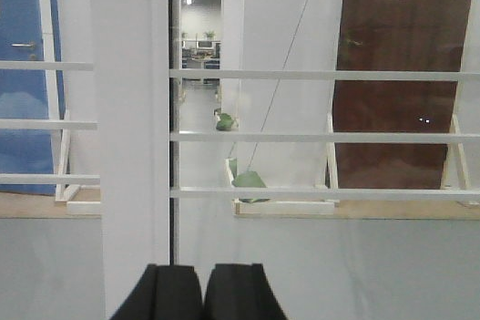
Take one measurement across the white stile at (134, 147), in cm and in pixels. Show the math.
Real span ≈ 7.3 cm
Opposite edges: (100, 149), (167, 146)
Span in the image = √((167 − 100)² + (149 − 146)²) = 67 px
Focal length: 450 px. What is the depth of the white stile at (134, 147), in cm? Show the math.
Distance from the camera = focal length × real span / span in the image = 450 × 7.3 / 67 = 49.0 cm
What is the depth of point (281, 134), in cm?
49.3
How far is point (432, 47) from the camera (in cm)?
47.6
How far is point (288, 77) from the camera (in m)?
0.476
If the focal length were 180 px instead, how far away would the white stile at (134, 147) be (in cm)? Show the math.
Distance from the camera = focal length × real span / span in the image = 180 × 7.3 / 67 = 19.6 cm
